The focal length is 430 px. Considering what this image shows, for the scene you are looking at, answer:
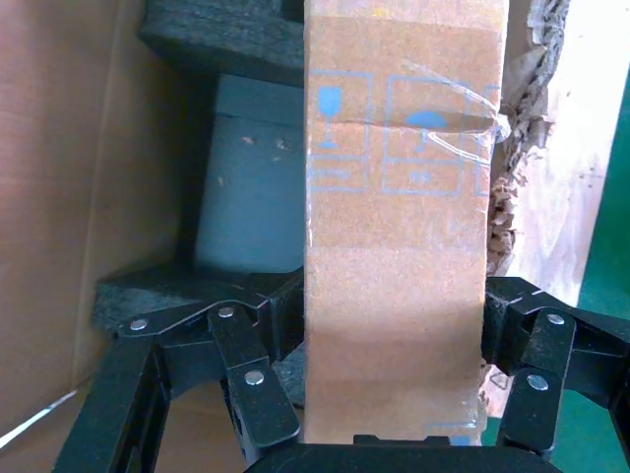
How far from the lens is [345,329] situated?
11.9cm

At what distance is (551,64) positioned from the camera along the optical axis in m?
0.20

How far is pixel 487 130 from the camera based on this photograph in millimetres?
113

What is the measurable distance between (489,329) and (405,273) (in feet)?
0.10

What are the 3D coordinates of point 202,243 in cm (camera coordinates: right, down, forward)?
(-12.2, 0.8, 48.4)

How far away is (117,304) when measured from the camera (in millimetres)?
395

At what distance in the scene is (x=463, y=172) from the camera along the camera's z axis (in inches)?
4.49

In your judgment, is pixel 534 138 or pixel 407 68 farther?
pixel 534 138

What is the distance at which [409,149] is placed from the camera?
114 millimetres

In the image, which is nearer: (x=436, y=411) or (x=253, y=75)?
(x=436, y=411)

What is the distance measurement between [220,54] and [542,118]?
28.7 centimetres

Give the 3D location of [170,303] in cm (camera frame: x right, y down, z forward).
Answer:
(-12.6, 5.9, 39.1)

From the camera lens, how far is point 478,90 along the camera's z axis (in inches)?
4.39

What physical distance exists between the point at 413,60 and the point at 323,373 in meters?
0.09

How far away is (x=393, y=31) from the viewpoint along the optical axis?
0.11m

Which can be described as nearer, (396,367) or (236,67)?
(396,367)

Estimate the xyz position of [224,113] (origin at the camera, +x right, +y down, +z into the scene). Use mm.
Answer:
(-91, -125, 451)

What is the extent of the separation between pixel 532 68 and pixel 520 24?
22 millimetres

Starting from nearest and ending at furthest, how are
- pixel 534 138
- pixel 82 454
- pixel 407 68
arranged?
pixel 82 454
pixel 407 68
pixel 534 138

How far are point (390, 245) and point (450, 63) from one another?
0.167ft

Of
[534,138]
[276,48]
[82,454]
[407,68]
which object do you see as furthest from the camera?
[276,48]

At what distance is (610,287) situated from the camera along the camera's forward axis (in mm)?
1037

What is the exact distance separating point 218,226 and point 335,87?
1.264 ft
